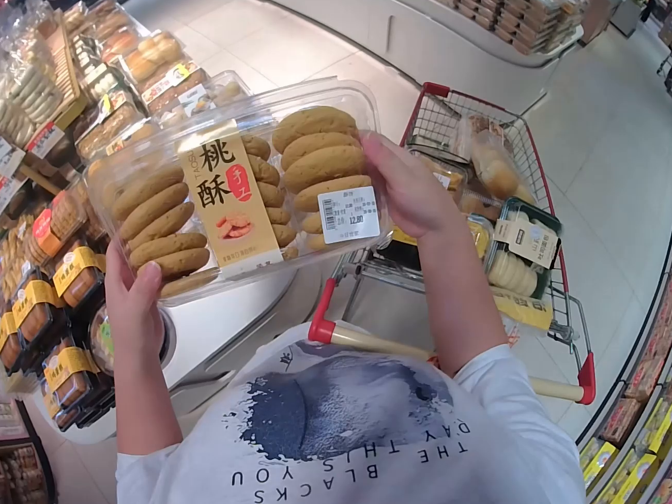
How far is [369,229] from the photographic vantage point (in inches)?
9.90

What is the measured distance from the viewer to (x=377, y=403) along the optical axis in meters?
0.240

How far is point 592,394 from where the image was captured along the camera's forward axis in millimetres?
363

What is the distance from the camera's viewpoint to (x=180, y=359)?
67.5 cm

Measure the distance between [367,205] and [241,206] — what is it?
3.79 inches

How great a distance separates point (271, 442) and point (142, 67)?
110.4 cm

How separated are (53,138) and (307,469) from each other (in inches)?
35.13

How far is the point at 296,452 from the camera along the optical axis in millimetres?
206

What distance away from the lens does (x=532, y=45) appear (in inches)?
38.22

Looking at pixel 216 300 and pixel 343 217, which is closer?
pixel 343 217

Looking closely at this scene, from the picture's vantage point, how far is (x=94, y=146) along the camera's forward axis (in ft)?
2.087

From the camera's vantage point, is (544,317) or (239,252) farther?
(544,317)

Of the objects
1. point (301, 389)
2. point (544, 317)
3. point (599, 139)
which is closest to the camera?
point (301, 389)

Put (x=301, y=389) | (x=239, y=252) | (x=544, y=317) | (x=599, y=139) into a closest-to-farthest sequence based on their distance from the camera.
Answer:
(x=239, y=252) → (x=301, y=389) → (x=544, y=317) → (x=599, y=139)

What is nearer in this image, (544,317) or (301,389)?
(301,389)

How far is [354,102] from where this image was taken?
9.18 inches

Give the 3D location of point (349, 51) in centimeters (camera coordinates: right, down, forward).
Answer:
(10.8, -136.7, 185.7)

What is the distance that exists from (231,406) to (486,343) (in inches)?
10.95

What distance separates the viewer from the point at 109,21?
1020mm

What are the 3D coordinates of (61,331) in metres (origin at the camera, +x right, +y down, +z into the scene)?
(-0.614, 0.175, 0.495)

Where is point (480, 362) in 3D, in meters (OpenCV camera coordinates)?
(0.162, 0.121, 0.312)

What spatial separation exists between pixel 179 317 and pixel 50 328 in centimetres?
34.0

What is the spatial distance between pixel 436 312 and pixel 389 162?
0.173 m
